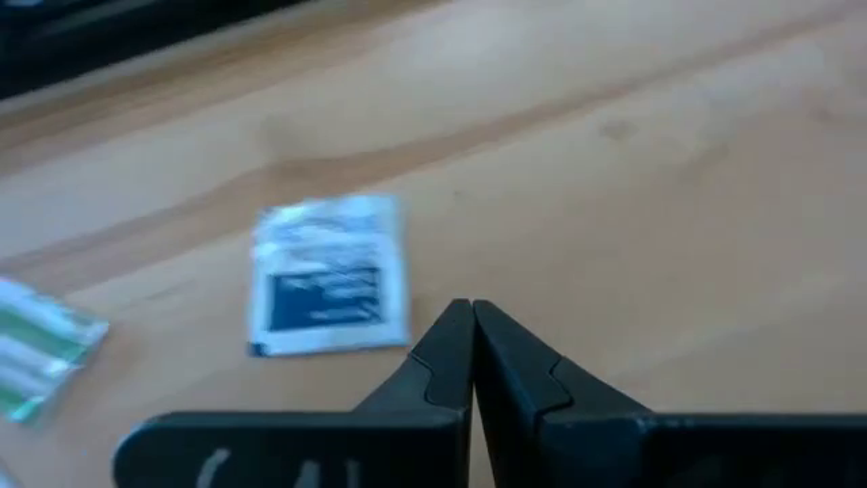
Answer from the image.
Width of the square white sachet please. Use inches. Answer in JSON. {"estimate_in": 2.0}
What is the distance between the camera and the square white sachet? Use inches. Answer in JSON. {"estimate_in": 5.6}
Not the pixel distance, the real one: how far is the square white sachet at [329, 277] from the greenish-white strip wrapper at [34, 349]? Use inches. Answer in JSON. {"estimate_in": 3.8}
